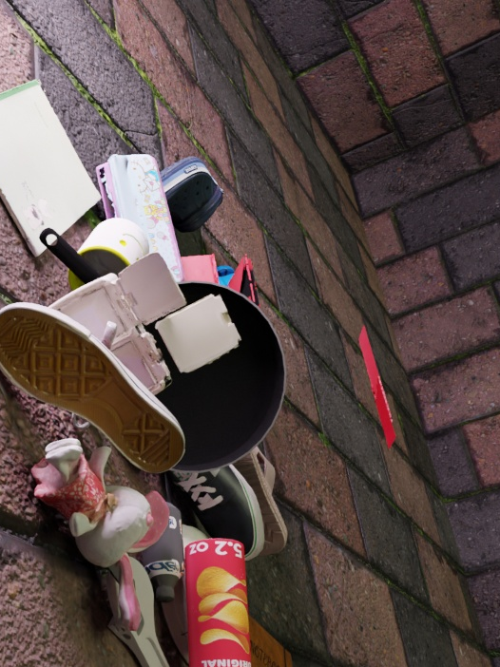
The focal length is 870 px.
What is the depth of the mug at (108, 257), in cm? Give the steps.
Endpoints: (68, 282), (146, 234)
Physical span ~ 11.3 cm
Span in pixels = sqrt((146 - 68)**2 + (282 - 234)**2) = 92 px
Distance from the camera = focal length * physical span / span in pixels = 870 * 11.3 / 92 = 106.9 cm
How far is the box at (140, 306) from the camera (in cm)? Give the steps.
Endpoints: (50, 306), (239, 339)
Physical span ~ 20.5 cm
Span in pixels = sqrt((239 - 50)**2 + (339 - 306)**2) = 192 px
Distance from the camera = focal length * physical span / span in pixels = 870 * 20.5 / 192 = 92.9 cm
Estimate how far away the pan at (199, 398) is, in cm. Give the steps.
Endpoints: (50, 228), (195, 470)
Physical span ~ 33.0 cm
Span in pixels = sqrt((195 - 50)**2 + (470 - 228)**2) = 282 px
Distance from the camera = focal length * physical span / span in pixels = 870 * 33.0 / 282 = 101.8 cm
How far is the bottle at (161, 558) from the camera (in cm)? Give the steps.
Endpoints: (167, 502), (167, 602)
Physical span ~ 11.1 cm
Span in pixels = 602 - 502 = 100 px
Distance from the camera = focal length * physical span / span in pixels = 870 * 11.1 / 100 = 96.6 cm
